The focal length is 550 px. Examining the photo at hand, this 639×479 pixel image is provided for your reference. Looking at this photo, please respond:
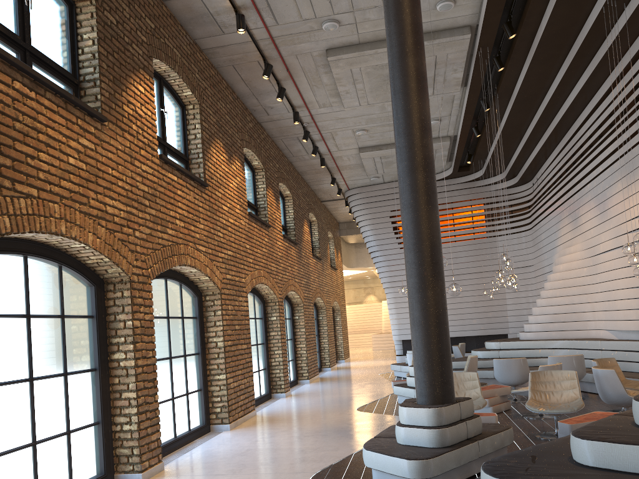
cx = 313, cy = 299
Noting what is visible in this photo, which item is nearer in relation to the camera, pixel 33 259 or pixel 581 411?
pixel 33 259

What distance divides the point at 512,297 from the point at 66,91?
47.7ft

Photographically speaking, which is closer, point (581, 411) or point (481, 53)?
point (581, 411)

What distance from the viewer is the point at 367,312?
37.0 meters

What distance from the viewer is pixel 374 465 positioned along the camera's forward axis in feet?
16.6

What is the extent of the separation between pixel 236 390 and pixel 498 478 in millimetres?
6353

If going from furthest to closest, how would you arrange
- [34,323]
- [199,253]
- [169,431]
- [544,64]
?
[544,64] > [199,253] > [169,431] > [34,323]

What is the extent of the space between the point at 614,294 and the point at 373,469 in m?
6.83

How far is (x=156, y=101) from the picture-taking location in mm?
7741

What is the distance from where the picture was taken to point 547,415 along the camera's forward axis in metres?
7.95

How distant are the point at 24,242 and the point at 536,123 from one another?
35.3ft

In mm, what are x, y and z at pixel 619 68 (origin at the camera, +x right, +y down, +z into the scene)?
(4900, -3676, 8786)

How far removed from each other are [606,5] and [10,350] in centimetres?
838

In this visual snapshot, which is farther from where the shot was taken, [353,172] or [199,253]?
[353,172]

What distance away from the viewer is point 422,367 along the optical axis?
17.4ft

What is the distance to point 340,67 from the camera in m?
9.57

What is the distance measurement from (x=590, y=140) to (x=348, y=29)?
17.6 feet

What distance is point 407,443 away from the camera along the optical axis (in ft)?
17.0

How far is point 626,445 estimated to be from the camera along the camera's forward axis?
3.18 m

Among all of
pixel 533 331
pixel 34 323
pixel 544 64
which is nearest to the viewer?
pixel 34 323

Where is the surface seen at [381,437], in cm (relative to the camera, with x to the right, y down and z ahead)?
(71, 144, 570)

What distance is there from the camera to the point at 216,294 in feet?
29.1

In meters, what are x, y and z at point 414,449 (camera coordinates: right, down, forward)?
(0.92, 1.38, 5.04)
